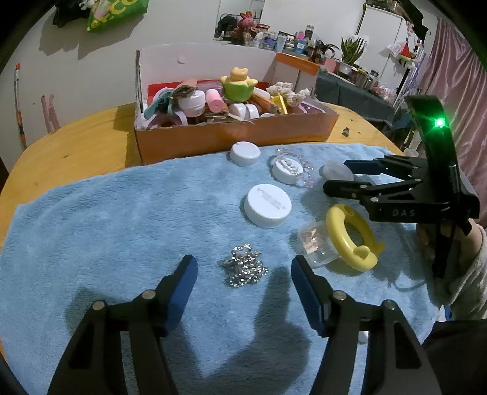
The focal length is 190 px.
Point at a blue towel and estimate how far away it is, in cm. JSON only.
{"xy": [106, 219], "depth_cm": 12.6}
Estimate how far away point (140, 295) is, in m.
0.069
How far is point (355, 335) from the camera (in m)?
0.047
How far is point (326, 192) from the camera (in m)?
0.184
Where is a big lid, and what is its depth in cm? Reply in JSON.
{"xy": [267, 205], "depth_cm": 14.7}
